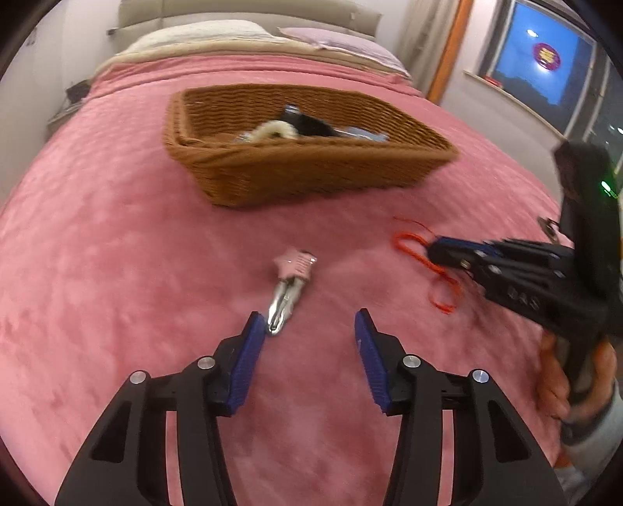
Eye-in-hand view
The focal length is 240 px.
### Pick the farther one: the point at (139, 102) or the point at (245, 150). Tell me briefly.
The point at (139, 102) is further.

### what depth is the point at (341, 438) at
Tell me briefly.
Looks like 9.1 cm.

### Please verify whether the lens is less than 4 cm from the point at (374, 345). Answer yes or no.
no

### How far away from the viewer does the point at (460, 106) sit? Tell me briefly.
Estimated at 142.7 cm.

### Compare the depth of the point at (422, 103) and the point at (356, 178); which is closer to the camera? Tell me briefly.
Should be the point at (356, 178).

